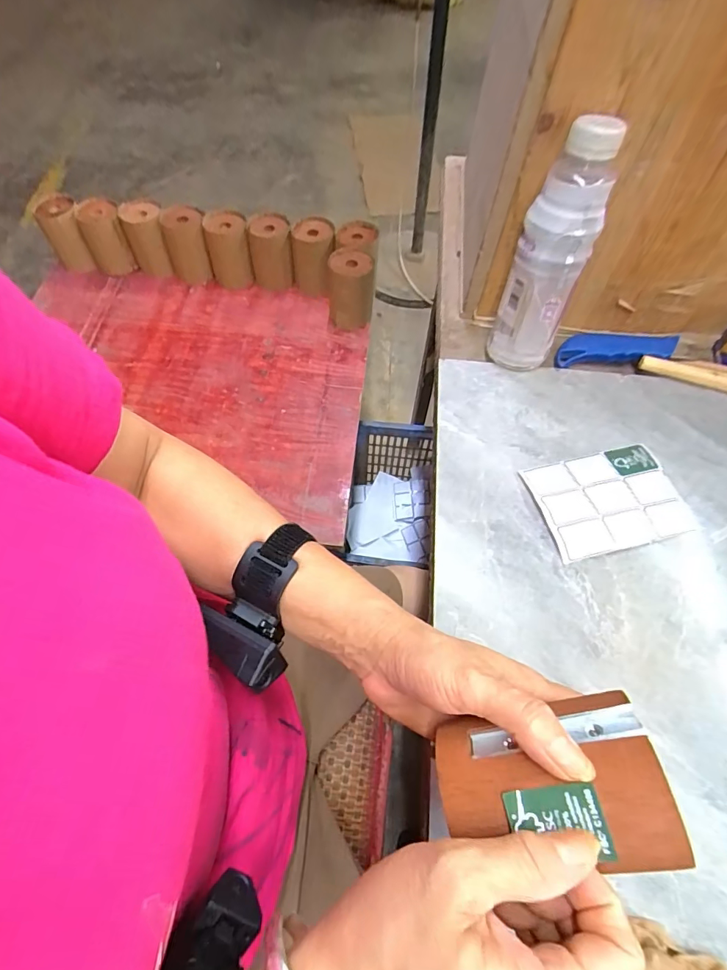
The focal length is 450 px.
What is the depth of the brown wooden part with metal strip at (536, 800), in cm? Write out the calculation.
Edge pixels: (437, 782), (667, 782)
Real size ≈ 11.7 cm
Size in pixels = 667 - 437 = 230 px
Distance from the camera = focal length × real size / size in pixels = 450 × 11.7 / 230 = 22.9 cm
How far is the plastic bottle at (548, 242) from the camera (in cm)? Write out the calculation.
Edge pixels: (607, 114), (501, 366)
Real size ≈ 25.8 cm
Size in pixels = √((607 - 501)² + (366 - 114)²) = 273 px
Distance from the camera = focal length × real size / size in pixels = 450 × 25.8 / 273 = 42.5 cm
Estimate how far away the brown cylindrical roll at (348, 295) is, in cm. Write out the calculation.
Edge pixels: (349, 249), (349, 331)
Real size ≈ 15.6 cm
Size in pixels = 331 - 249 = 82 px
Distance from the camera = focal length × real size / size in pixels = 450 × 15.6 / 82 = 85.6 cm
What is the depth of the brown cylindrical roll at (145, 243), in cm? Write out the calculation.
Edge pixels: (136, 200), (152, 275)
Real size ≈ 15.4 cm
Size in pixels = √((152 - 136)² + (275 - 200)²) = 77 px
Distance from the camera = focal length × real size / size in pixels = 450 × 15.4 / 77 = 90.0 cm
